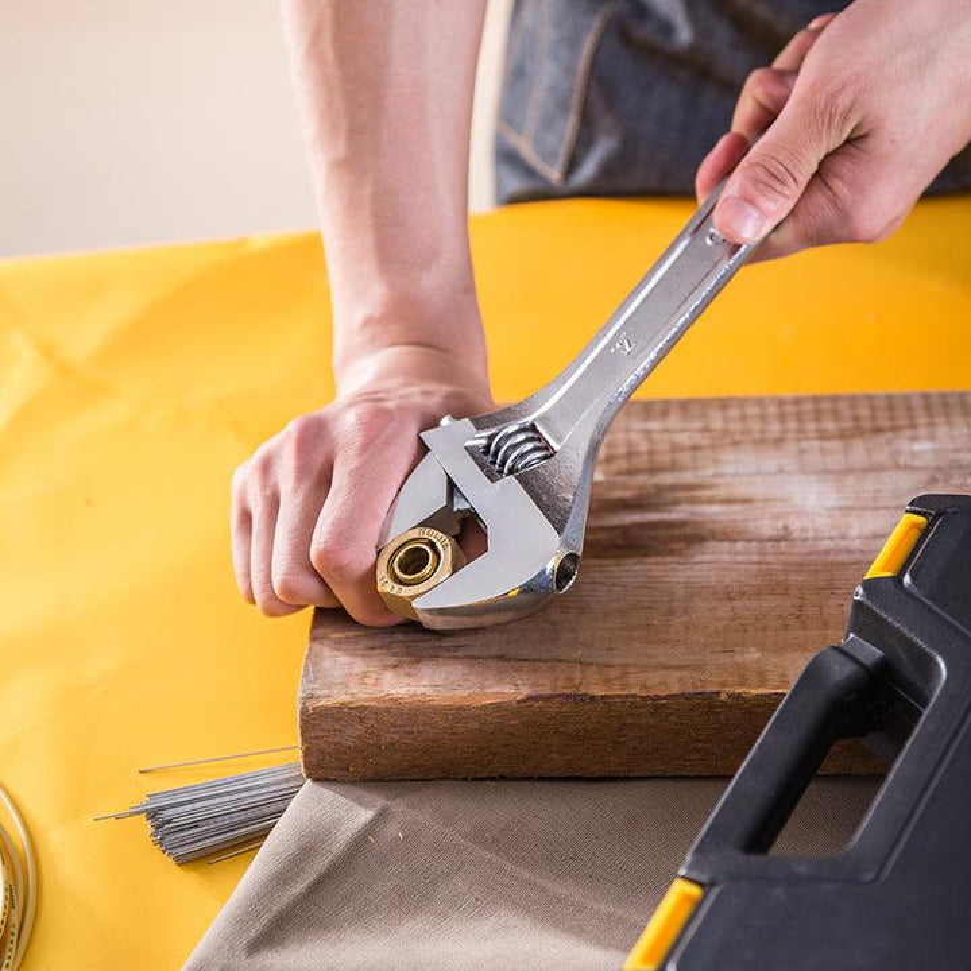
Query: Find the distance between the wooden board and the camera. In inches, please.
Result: around 38.0 inches
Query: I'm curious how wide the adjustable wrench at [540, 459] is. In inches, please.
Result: around 2.9 inches
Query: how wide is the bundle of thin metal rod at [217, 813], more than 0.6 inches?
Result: yes
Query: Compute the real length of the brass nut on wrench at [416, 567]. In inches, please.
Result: around 1.6 inches
